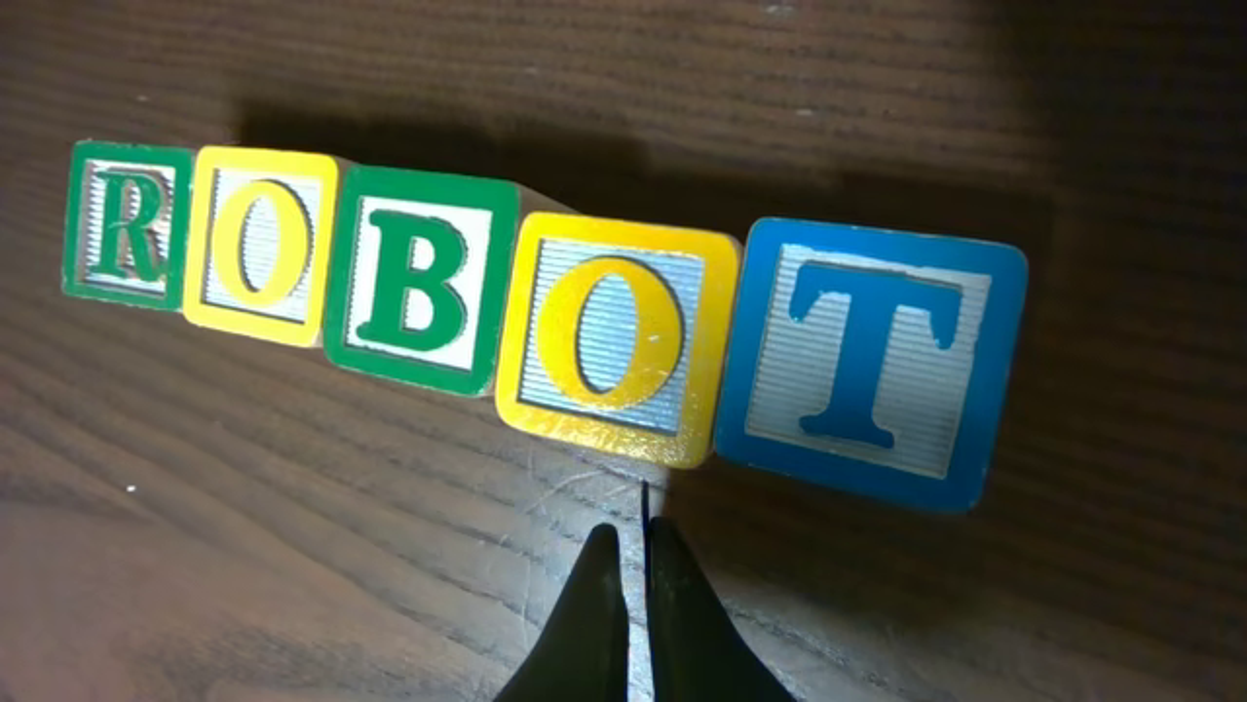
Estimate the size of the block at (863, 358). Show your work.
Real span ≈ 3.0 cm
Edges: (733, 335), (1005, 384)
Apparent span = sqrt((1005 - 733)^2 + (384 - 335)^2) = 276 px
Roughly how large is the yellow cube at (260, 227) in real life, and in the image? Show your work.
Real span ≈ 2.9 cm
Edges: (247, 333), (270, 151)
Apparent span = sqrt((270 - 247)^2 + (333 - 151)^2) = 183 px
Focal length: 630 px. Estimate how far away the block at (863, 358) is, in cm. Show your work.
Depth = focal length * real span / apparent span = 630 * 3.0 / 276 = 6.8 cm
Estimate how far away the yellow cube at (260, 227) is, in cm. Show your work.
Depth = focal length * real span / apparent span = 630 * 2.9 / 183 = 10.0 cm
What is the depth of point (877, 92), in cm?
10.0
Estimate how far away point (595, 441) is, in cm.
8.4
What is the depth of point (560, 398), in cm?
8.5
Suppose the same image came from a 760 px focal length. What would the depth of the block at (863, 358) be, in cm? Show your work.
Depth = focal length * real span / apparent span = 760 * 3.0 / 276 = 8.3 cm
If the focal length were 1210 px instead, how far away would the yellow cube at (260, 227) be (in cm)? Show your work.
Depth = focal length * real span / apparent span = 1210 * 2.9 / 183 = 19.2 cm
